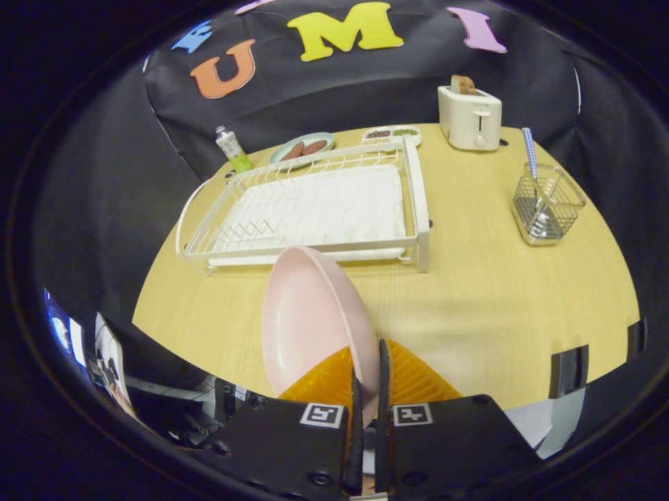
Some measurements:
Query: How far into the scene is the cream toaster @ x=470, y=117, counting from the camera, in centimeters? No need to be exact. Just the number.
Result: 33
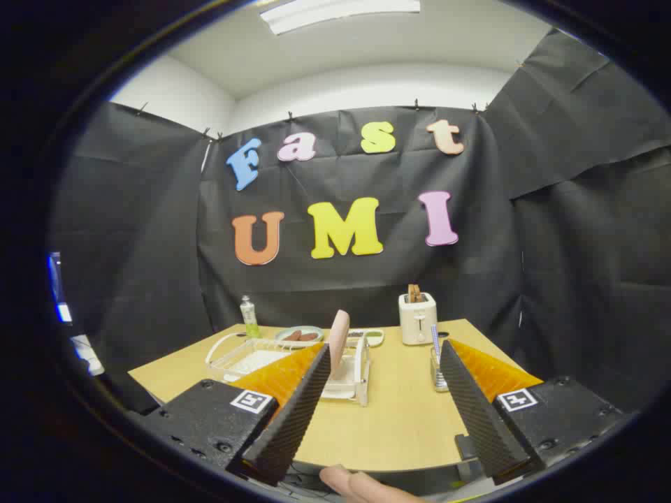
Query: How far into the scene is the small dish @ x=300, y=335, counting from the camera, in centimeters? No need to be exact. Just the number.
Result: 83
